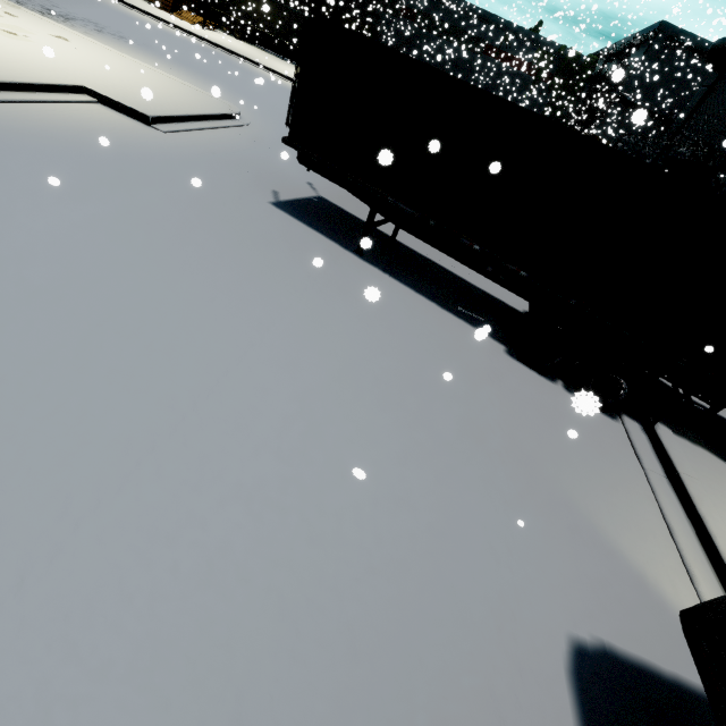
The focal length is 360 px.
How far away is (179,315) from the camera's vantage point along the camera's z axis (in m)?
4.97

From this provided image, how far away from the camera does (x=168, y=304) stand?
5062 millimetres

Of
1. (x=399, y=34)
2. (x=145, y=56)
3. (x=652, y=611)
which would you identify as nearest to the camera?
(x=652, y=611)

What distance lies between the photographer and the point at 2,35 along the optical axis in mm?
10641

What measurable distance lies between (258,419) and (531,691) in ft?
11.7

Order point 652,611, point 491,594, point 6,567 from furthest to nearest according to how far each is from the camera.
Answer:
point 652,611 > point 491,594 > point 6,567

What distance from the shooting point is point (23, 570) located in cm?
258

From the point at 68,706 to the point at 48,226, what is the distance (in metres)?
6.01

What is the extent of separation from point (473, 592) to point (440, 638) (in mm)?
576

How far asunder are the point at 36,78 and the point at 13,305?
8.81 metres

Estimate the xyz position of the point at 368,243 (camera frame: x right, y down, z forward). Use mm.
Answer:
(69, -1610, 4883)

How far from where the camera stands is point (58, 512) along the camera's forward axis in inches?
114

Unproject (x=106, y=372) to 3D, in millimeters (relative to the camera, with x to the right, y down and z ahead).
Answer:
(-2794, 105, 3947)

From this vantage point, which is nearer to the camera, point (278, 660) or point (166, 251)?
point (278, 660)

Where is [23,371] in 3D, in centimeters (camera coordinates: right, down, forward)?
(-341, 9, 365)

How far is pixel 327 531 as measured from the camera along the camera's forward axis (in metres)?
3.48

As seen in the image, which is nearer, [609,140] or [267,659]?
[267,659]

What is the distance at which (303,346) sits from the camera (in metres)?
5.37

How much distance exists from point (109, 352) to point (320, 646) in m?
3.71

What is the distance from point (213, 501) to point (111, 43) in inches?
866

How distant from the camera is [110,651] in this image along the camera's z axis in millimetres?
2426

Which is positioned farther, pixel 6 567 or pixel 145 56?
pixel 145 56

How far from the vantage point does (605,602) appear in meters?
3.93
